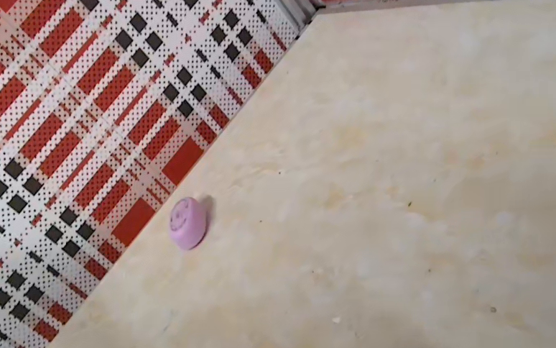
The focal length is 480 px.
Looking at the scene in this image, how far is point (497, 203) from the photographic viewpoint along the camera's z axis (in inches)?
14.99

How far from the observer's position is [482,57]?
0.478m

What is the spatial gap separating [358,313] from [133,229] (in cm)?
41.2

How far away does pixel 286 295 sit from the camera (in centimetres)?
42.7

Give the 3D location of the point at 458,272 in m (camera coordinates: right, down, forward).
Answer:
(0.109, 0.058, 0.363)

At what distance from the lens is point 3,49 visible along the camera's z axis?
1.760 feet

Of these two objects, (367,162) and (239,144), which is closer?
(367,162)

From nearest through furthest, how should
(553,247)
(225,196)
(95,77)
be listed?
(553,247) < (225,196) < (95,77)

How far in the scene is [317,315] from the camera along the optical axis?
0.398m

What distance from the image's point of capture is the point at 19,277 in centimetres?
60.5

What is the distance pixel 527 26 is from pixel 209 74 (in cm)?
39.1

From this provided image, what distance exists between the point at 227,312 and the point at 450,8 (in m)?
0.361

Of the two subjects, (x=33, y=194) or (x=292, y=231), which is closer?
(x=292, y=231)

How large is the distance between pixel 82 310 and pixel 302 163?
328 mm

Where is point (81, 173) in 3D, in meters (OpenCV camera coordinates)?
(-0.273, 0.000, 0.630)

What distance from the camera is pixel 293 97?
0.616m

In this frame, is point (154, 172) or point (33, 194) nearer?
point (33, 194)

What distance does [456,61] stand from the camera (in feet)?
1.612

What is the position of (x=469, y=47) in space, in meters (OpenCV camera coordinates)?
(0.161, -0.107, 0.493)

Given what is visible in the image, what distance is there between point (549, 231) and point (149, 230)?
421mm

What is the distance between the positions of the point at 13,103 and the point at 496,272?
1.733ft

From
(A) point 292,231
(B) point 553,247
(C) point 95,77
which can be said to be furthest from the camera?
(C) point 95,77

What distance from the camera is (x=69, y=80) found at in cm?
59.5
